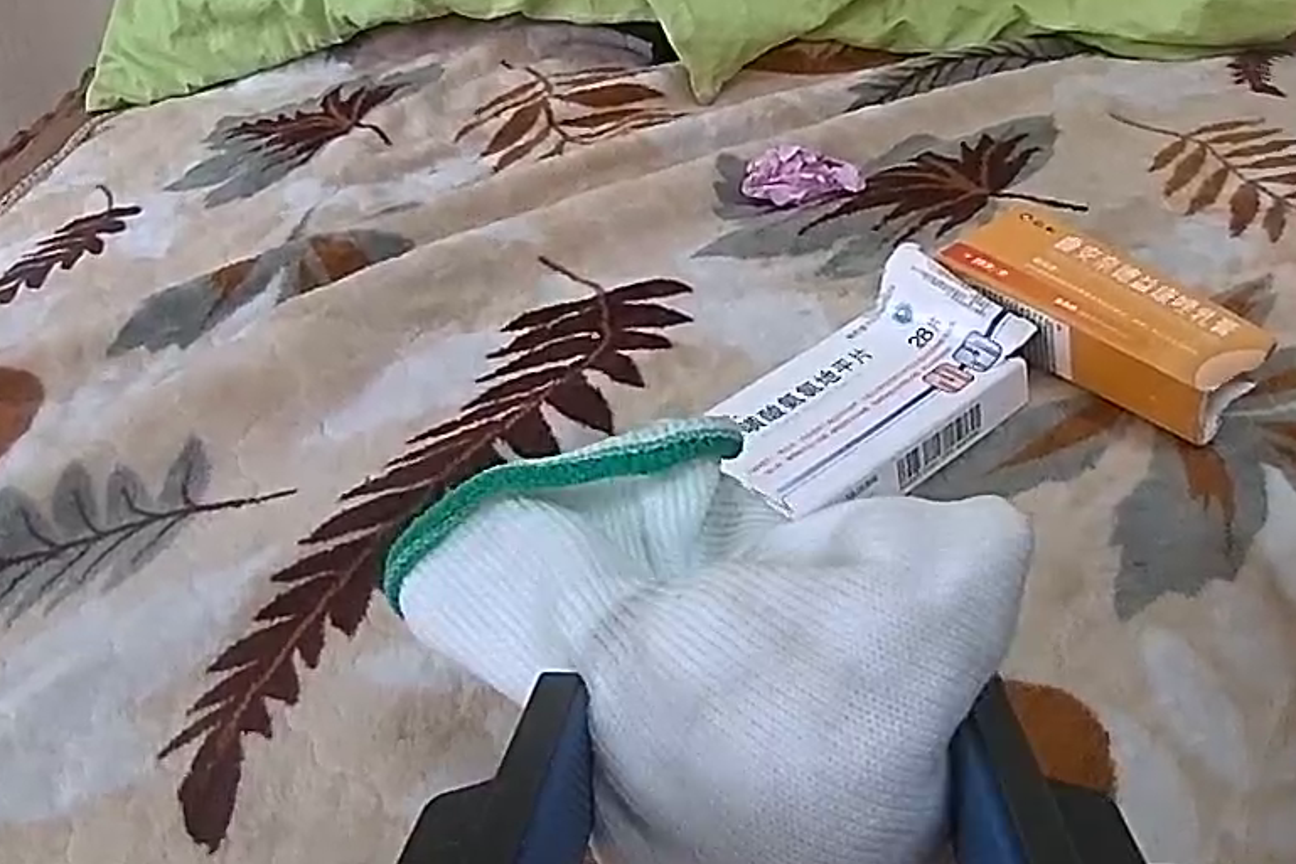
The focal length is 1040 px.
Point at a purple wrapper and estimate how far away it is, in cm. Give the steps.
Location: (799, 176)
Edges: (742, 177), (863, 177)
Span in the image = 863 - 742 = 121 px
Physical span ~ 5.0 cm
Distance = focal length * physical span / span in the image = 1040 * 5.0 / 121 = 43.0 cm
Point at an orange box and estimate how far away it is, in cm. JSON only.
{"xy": [1116, 324], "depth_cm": 28.5}
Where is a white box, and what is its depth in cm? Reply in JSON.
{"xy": [880, 408], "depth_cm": 27.7}
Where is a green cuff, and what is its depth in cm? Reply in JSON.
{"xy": [575, 465], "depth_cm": 14.7}
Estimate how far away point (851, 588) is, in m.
0.105
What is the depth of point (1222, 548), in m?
0.240
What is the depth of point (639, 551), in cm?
13.9
